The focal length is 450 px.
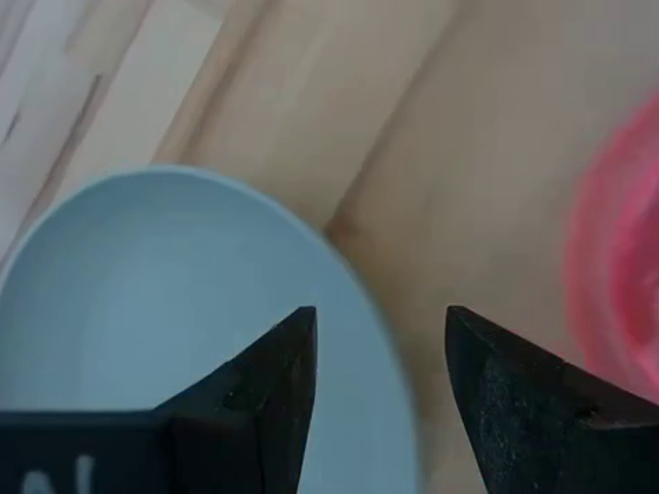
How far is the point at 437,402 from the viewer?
175 mm

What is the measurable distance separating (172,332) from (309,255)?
0.076 meters

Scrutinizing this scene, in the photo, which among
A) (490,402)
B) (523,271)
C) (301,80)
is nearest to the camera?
(490,402)

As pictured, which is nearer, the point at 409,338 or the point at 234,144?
the point at 409,338

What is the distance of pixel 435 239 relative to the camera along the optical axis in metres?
0.175

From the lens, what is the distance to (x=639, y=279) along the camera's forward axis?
154 mm

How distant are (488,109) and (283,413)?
0.473ft

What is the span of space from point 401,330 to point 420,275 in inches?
0.93

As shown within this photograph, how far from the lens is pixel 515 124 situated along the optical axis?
0.167 meters

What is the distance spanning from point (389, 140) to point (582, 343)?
0.107m

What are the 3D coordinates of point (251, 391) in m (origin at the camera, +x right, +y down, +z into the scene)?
(-0.011, 0.021, 0.065)

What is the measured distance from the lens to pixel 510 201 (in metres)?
0.167

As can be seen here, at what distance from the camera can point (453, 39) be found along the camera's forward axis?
0.569 ft

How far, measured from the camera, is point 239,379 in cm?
6.9

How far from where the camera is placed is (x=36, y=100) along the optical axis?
0.764 ft

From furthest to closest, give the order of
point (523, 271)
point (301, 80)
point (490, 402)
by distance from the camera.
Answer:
1. point (301, 80)
2. point (523, 271)
3. point (490, 402)

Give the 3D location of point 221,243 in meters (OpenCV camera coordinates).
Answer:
(-0.045, -0.001, 0.190)

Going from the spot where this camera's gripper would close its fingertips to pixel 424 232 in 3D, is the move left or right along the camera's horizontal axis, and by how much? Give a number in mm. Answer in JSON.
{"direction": "right", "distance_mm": 24}

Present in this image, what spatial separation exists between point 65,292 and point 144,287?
0.123 feet

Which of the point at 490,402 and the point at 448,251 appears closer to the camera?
the point at 490,402

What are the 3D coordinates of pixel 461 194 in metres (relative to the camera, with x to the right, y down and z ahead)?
(0.052, -0.021, 0.172)

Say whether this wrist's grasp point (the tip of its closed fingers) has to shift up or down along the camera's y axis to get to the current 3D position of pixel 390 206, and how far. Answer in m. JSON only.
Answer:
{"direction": "up", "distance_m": 0.037}

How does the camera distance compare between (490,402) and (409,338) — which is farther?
(409,338)

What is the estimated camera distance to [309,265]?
0.583 ft

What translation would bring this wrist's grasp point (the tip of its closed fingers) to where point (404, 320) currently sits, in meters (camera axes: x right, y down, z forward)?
(0.016, 0.009, 0.070)

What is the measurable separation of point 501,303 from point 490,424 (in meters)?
0.097

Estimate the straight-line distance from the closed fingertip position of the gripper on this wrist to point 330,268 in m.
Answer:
0.068
